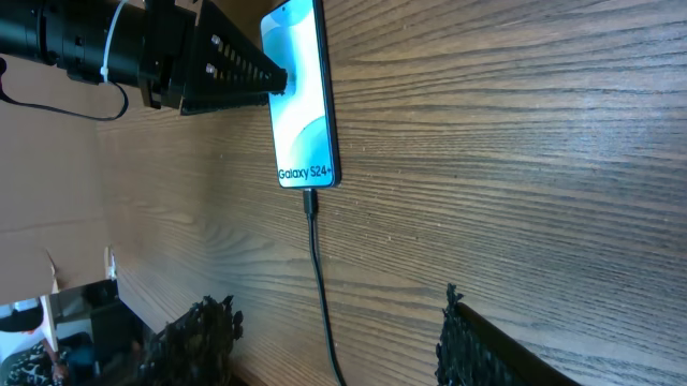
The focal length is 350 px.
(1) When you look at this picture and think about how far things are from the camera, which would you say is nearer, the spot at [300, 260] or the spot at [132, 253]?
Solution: the spot at [300, 260]
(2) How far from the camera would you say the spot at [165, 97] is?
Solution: approximately 25.4 cm
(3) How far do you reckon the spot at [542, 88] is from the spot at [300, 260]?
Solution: approximately 24.3 cm
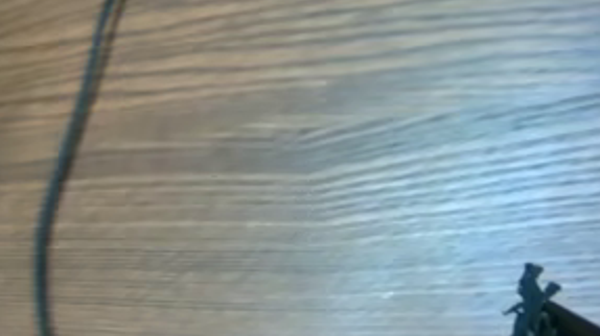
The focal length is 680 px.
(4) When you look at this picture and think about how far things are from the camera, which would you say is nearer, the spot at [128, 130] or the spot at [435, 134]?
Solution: the spot at [435, 134]
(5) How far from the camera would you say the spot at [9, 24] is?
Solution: approximately 36.2 cm
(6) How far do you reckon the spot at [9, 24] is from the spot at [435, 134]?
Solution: approximately 24.3 cm
